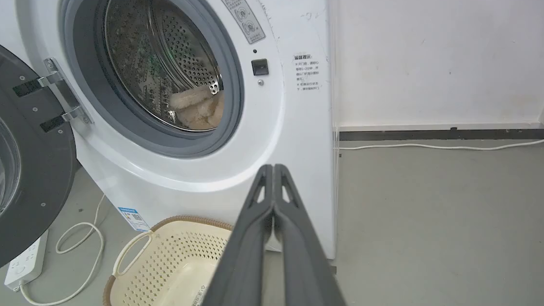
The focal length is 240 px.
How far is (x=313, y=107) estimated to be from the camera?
33.2 cm

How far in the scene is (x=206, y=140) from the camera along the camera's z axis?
1.454 ft

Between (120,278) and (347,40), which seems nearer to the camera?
(120,278)

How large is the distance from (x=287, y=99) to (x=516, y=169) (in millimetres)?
812

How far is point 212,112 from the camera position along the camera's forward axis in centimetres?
61.4

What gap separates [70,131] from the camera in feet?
1.54

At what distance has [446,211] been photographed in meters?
0.64

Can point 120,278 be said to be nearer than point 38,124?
No

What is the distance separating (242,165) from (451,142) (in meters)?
0.78

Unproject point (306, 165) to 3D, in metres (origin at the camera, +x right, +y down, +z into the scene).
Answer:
(0.057, 0.021, 0.396)

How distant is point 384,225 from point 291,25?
1.871 feet

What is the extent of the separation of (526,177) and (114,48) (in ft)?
3.68

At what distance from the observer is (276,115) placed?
14.70 inches

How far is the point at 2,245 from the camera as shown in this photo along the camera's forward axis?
40.7 centimetres

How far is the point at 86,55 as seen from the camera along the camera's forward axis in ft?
1.40

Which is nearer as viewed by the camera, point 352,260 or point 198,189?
point 198,189

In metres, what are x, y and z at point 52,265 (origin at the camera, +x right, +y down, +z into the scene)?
(-0.695, 0.357, 0.701)

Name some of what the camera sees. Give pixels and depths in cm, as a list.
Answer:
- white power strip (26, 262): 67.7 cm
